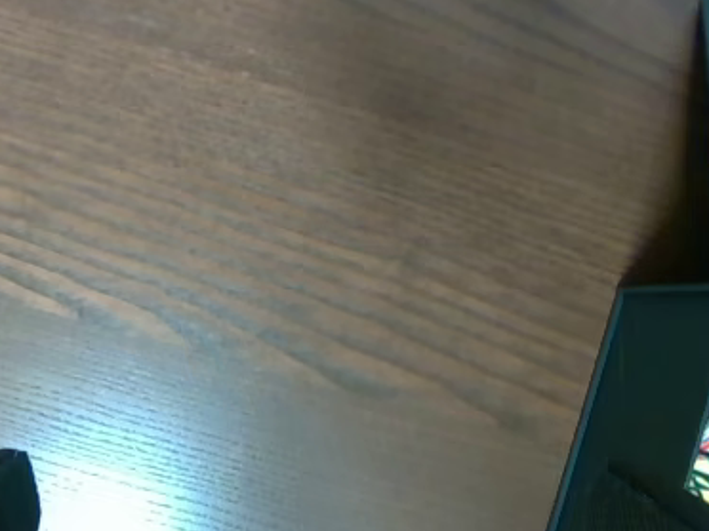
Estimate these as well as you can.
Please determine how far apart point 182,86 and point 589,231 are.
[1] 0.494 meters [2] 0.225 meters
[2]
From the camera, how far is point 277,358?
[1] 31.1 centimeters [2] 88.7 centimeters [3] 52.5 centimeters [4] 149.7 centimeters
[1]
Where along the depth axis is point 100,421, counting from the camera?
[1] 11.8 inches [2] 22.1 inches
[1]
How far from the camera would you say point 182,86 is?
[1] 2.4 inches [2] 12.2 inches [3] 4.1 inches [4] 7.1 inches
[2]
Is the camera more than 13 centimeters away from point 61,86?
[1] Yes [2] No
[1]
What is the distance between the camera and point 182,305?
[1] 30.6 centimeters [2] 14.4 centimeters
[1]
